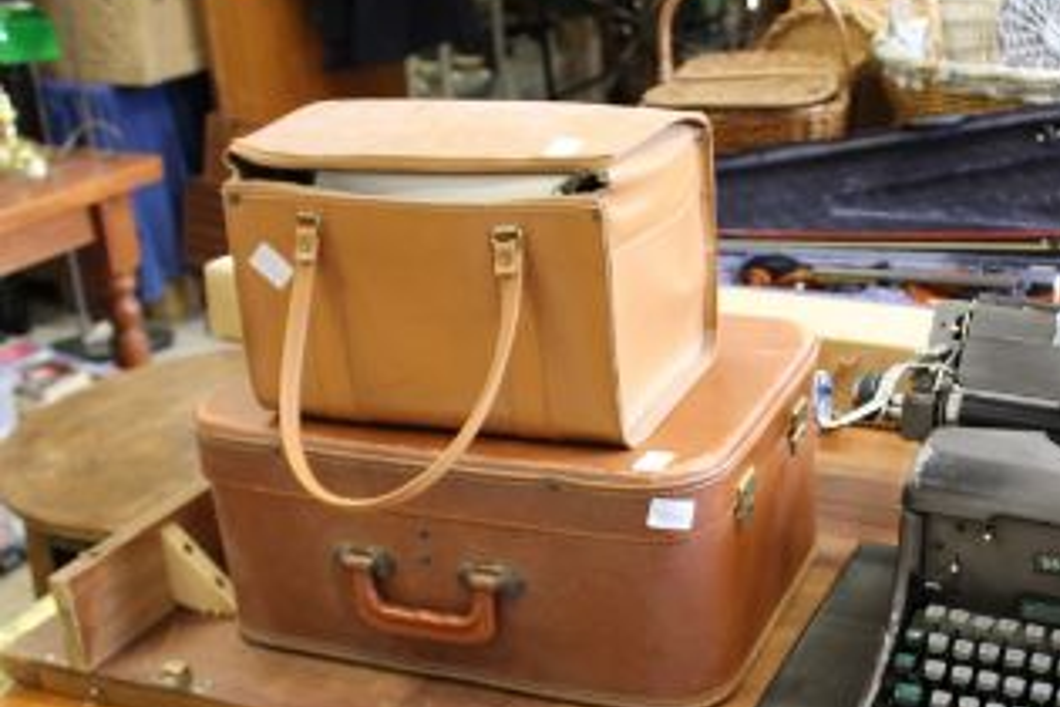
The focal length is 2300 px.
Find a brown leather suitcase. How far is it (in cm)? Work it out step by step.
Pixel: (536, 540)
Edges: (227, 560), (812, 520)
Size in the image = √((812 − 227)² + (560 − 520)²) = 586 px
Actual size ≈ 47.1 cm
Distance = focal length × actual size / size in the image = 2300 × 47.1 / 586 = 184.9 cm
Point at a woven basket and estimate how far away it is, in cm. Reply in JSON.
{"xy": [1034, 82], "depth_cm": 276.2}
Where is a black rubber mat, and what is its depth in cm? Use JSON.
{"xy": [822, 681], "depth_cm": 189.4}
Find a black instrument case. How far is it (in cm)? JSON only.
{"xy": [980, 190], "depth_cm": 279.2}
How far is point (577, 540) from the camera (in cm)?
180.1
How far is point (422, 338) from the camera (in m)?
1.792
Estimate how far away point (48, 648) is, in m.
1.951
